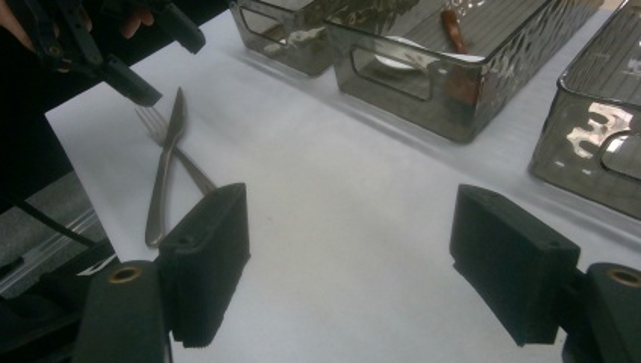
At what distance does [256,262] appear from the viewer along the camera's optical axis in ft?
0.80

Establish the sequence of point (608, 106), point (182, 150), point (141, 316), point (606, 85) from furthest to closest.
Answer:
point (182, 150), point (606, 85), point (608, 106), point (141, 316)

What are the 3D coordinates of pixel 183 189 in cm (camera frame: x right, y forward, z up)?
(-12.8, 30.8, -0.7)

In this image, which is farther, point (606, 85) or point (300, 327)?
point (606, 85)

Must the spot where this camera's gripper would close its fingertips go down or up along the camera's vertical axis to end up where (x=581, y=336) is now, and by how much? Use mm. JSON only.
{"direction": "down", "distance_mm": 24}

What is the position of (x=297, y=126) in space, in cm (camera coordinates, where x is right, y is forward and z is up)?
(-2.3, 32.8, 5.6)

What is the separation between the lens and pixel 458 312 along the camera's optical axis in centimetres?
19.3

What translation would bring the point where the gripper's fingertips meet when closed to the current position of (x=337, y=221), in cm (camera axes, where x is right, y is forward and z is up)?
(0.5, 13.7, -2.3)

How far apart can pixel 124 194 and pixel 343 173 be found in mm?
218

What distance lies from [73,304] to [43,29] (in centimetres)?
24.1

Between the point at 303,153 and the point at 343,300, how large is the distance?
5.52 inches

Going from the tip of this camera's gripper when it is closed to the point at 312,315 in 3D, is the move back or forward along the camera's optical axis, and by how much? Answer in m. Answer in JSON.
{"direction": "forward", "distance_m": 0.098}

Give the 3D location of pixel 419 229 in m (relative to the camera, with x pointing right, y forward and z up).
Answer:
(0.070, 0.231, -0.033)

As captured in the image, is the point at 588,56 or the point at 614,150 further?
the point at 588,56

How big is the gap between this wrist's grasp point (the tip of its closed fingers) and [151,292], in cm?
6.7

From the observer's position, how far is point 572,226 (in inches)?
8.22

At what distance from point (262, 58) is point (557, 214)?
1.186 feet

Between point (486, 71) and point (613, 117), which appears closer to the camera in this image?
point (613, 117)

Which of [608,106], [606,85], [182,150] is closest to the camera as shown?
[608,106]

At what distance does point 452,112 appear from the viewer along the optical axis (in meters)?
0.25

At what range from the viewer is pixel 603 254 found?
0.639 feet

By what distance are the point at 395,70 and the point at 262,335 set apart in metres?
0.27

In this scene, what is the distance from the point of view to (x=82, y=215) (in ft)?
3.87

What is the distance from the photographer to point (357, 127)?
12.14 inches

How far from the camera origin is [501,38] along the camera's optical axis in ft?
1.12

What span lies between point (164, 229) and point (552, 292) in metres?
0.28

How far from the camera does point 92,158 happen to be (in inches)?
14.57
